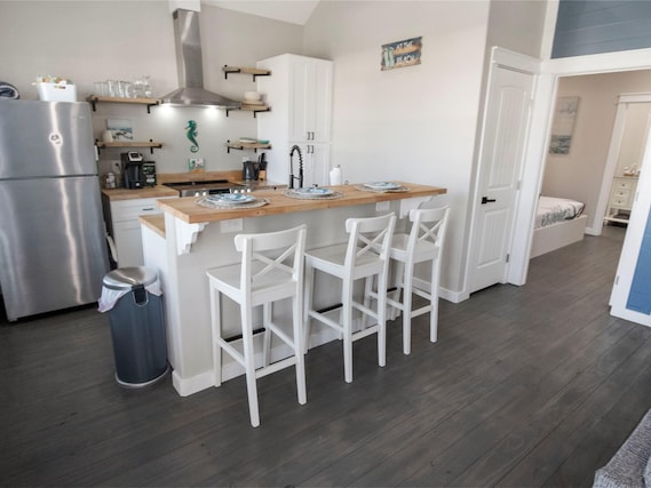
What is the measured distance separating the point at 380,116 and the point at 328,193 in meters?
2.03

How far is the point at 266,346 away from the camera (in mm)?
2567

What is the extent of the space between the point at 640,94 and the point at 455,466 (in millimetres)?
6633

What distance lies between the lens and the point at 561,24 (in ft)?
11.8

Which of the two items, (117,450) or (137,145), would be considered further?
(137,145)

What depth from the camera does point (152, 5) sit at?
3984 mm

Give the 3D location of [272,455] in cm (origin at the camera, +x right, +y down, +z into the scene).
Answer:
(-26, 103, 193)

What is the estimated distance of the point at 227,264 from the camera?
2.34m

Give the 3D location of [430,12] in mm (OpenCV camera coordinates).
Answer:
(931, -2064, 3555)

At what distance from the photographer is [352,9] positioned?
4354 mm

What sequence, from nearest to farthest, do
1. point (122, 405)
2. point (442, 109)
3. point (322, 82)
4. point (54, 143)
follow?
1. point (122, 405)
2. point (54, 143)
3. point (442, 109)
4. point (322, 82)

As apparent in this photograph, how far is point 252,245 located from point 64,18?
335 cm

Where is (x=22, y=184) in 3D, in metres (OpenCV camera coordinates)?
(-2.33, -0.46, 2.96)

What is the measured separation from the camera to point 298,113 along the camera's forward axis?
15.3 feet

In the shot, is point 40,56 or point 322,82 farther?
point 322,82

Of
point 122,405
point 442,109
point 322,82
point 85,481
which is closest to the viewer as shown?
point 85,481

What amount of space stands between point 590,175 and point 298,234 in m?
6.51

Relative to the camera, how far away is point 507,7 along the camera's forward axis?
3.33 metres

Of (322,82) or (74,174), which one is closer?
(74,174)

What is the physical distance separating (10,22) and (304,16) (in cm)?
313

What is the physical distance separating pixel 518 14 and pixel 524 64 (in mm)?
412

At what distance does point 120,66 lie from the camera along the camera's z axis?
3.92 meters

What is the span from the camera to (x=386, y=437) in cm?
208
